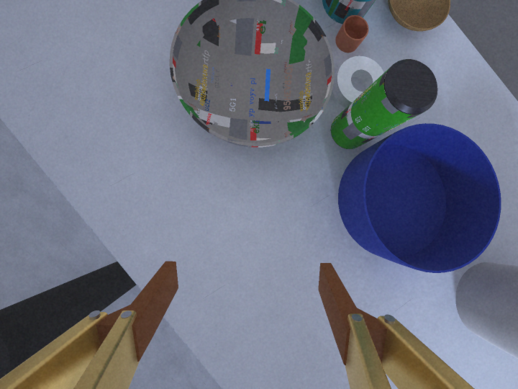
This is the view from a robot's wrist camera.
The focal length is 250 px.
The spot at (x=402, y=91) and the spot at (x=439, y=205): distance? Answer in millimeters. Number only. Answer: 221
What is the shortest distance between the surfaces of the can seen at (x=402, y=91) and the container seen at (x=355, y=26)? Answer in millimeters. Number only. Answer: 93
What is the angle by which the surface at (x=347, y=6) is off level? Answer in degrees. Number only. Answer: 88
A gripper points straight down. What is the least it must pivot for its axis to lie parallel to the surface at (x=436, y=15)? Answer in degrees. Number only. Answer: 46
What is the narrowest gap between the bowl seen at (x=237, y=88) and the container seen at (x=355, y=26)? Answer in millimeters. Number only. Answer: 54
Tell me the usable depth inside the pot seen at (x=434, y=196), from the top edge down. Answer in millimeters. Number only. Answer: 71
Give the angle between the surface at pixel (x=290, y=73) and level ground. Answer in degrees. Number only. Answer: 31
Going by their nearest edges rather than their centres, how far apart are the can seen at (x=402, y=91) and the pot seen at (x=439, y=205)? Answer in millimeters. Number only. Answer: 6
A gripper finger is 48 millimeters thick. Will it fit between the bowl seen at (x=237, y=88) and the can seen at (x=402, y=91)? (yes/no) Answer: no
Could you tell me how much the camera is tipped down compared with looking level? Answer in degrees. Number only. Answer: 82
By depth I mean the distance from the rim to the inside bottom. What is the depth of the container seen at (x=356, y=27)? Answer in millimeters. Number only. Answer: 25
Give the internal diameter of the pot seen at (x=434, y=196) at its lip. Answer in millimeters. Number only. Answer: 167
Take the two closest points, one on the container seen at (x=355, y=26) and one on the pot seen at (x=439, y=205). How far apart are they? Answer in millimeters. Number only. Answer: 141
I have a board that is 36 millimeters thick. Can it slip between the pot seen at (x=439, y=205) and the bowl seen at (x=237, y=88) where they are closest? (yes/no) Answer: yes
